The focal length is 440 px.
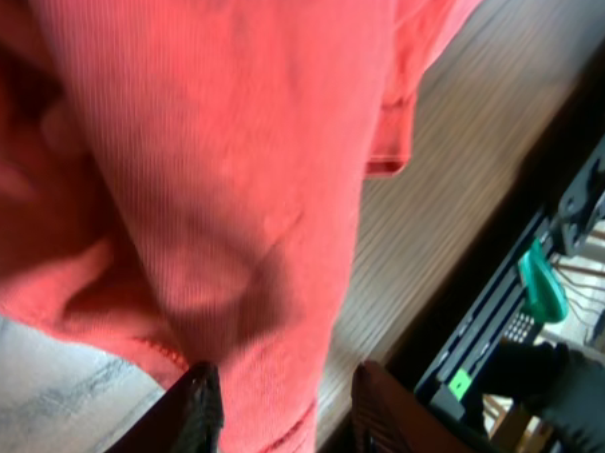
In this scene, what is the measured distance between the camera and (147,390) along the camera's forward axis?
157mm

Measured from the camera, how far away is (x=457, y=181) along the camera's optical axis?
0.796ft

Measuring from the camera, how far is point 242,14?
8.4 centimetres

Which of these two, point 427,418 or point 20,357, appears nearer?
point 427,418

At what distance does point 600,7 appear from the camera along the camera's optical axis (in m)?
0.291

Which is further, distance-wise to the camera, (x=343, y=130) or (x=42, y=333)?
(x=42, y=333)

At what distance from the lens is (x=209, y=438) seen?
0.084 metres

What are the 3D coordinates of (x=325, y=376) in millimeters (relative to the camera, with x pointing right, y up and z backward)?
(12, -75, -218)

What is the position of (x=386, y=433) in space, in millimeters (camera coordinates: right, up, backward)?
(13, -33, -69)

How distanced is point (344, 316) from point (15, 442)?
0.461 ft

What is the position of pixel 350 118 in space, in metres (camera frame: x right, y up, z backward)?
(0.011, 0.026, -0.106)

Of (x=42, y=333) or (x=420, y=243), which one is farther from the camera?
(x=420, y=243)

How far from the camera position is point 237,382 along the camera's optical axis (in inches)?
4.18

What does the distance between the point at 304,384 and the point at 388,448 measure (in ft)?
0.169

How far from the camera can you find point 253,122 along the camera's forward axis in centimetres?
9.2

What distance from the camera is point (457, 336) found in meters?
0.253

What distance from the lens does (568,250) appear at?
294 mm

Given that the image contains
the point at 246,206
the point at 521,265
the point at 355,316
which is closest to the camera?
the point at 246,206

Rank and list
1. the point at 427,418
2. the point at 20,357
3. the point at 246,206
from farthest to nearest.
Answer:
1. the point at 20,357
2. the point at 246,206
3. the point at 427,418

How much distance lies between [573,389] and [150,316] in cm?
92.2

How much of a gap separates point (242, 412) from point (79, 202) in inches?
2.66

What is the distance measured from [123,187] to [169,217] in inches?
0.42

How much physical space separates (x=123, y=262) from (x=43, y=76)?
51mm
